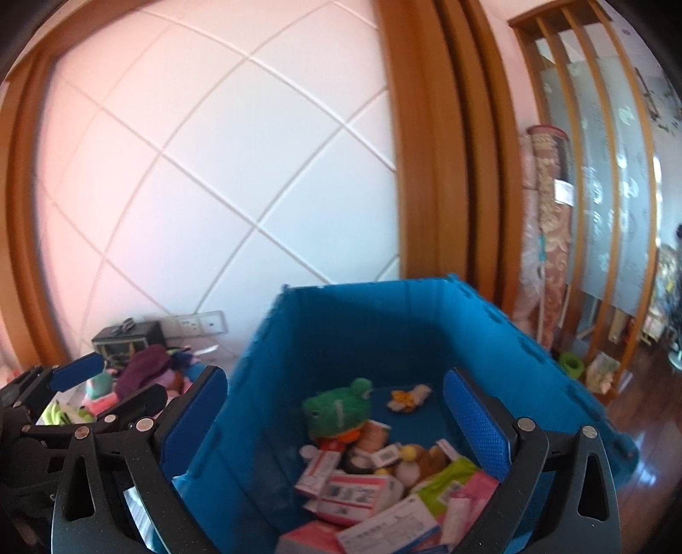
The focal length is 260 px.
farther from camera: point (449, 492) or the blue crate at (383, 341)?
The blue crate at (383, 341)
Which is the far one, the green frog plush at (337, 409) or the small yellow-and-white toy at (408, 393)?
The small yellow-and-white toy
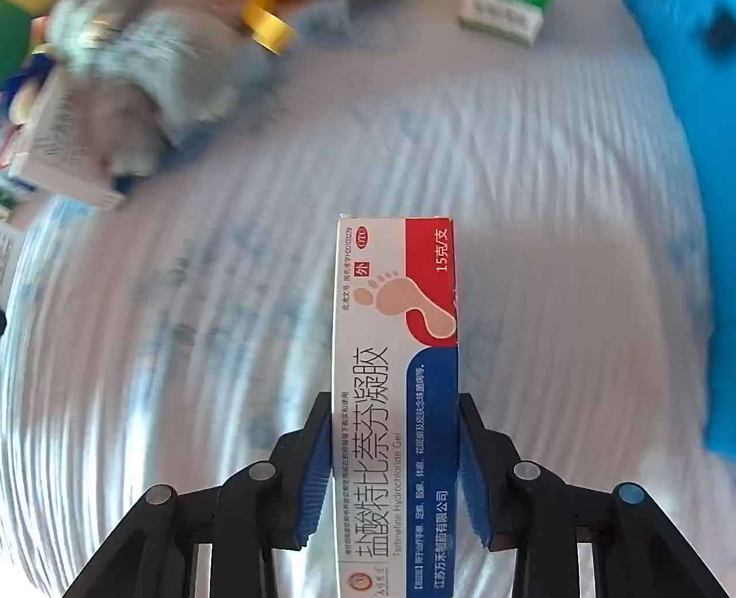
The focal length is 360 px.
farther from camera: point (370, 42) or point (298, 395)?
Point (370, 42)
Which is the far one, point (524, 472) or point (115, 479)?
Point (115, 479)
